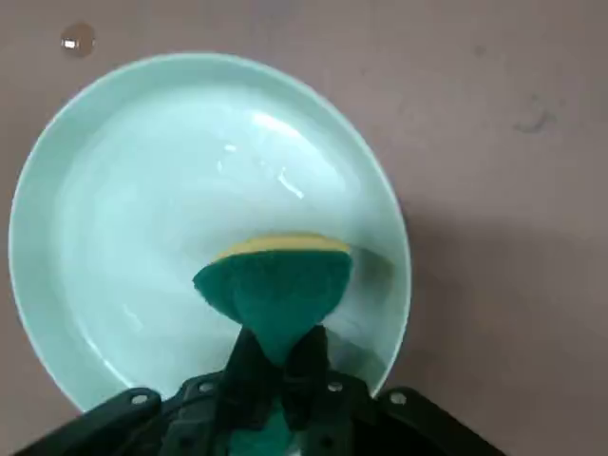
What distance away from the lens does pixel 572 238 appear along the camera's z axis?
0.148 m

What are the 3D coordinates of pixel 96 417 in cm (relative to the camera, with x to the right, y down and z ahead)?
(-5.1, 4.5, 8.9)

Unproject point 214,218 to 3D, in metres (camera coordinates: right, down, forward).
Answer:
(-0.043, -0.006, 0.171)

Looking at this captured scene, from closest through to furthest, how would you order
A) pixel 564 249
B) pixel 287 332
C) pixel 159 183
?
pixel 287 332
pixel 564 249
pixel 159 183

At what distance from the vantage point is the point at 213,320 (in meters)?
0.177

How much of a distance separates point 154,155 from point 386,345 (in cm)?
13.4

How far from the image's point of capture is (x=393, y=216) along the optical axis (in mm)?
143

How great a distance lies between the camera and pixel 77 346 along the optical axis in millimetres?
185

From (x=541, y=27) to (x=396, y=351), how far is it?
0.138 meters

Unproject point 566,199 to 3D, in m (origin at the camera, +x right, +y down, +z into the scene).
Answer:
(0.104, -0.013, 0.146)

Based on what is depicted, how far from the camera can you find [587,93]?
14.0 cm

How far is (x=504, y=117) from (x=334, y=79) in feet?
0.232

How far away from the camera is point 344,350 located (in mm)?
163

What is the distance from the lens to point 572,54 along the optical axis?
0.139m

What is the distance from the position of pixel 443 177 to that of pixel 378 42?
62 millimetres

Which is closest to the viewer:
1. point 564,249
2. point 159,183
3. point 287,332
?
point 287,332

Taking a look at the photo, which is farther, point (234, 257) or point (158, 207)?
point (158, 207)

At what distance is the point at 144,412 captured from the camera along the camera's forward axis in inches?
3.67

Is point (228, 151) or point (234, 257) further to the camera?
point (228, 151)

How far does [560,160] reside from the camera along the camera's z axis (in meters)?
0.145

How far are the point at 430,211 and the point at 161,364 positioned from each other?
0.488 feet

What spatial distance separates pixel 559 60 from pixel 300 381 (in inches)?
5.97
